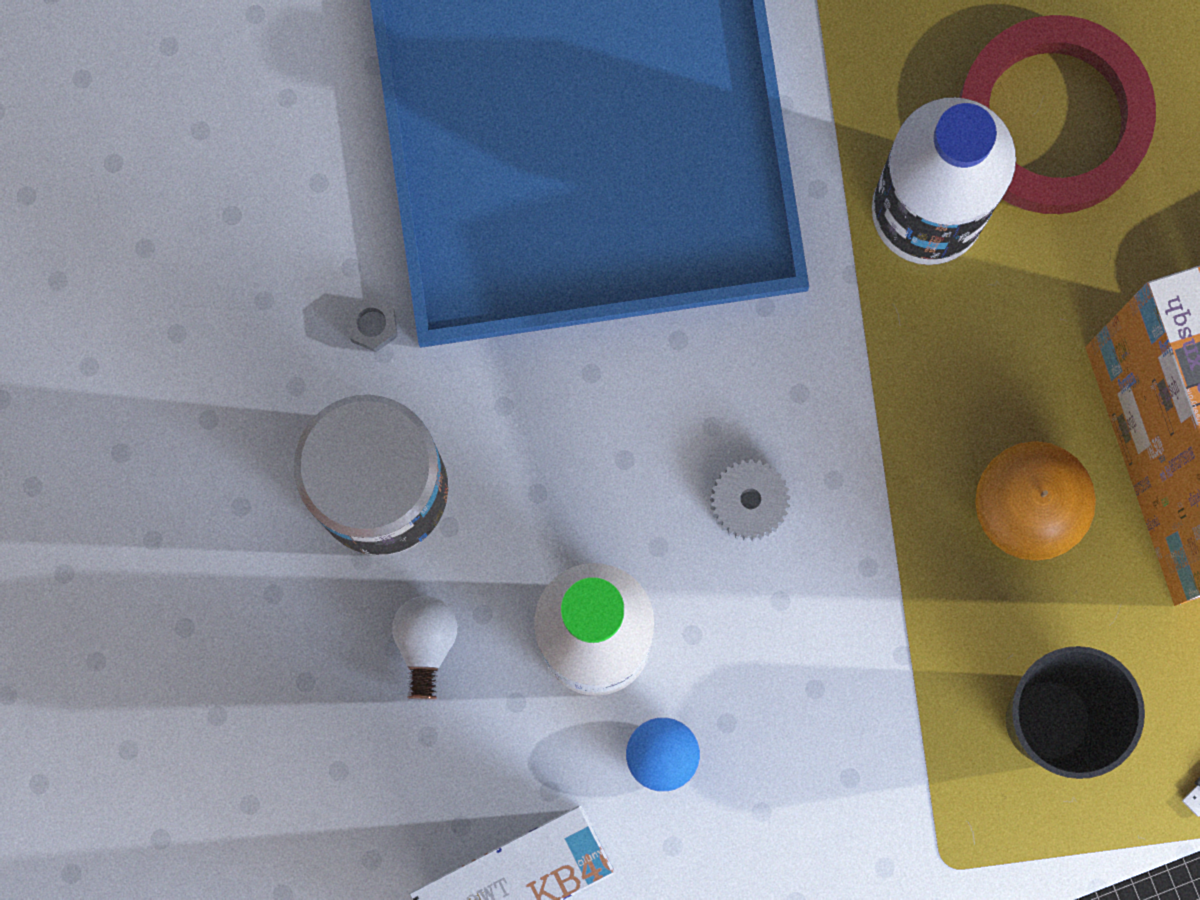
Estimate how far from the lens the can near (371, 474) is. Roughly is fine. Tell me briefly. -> Close to 1.6 m.
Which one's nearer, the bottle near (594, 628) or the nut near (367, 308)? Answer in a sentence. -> That would be the bottle.
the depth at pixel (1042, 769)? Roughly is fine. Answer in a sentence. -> The camera is 1.7 m from pixel (1042, 769).
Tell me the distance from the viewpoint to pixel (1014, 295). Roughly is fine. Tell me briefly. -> About 1.7 m.
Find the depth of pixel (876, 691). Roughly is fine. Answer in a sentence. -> That's 1.7 m.
